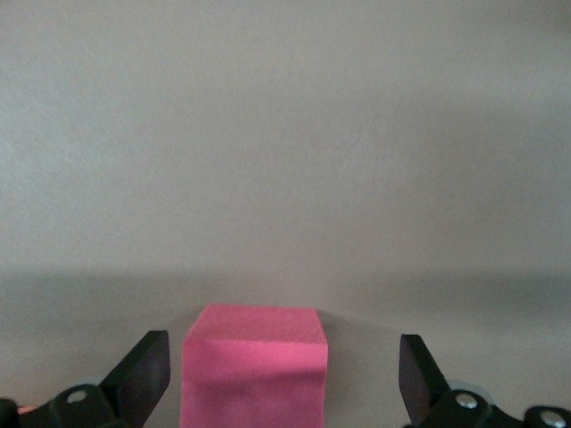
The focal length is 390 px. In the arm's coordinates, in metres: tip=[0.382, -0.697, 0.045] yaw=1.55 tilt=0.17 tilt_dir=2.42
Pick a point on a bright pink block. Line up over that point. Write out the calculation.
Bright pink block: at (253, 358)
Spot straight below the gripper: (285, 353)
Gap right in the picture ≈ -0.013 m
Gap up in the picture ≈ 0.002 m
Picture right, in the arm's axes = (cos(yaw), sin(yaw)) = (cos(1.55), sin(1.55)) = (0.021, 1.000)
Picture up, in the arm's axes = (-sin(yaw), cos(yaw)) = (-1.000, 0.021)
Move = gap right · picture right + gap up · picture up = -0.013 · (0.021, 1.000) + 0.002 · (-1.000, 0.021) = (-0.002, -0.013) m
Goal = tip + move = (0.382, -0.697) + (-0.002, -0.013) = (0.380, -0.710) m
Length of the move = √((-0.002)² + (-0.013)²) = 0.013 m
Lined up already (within 0.02 m)? 0.013 < 0.02, so yes
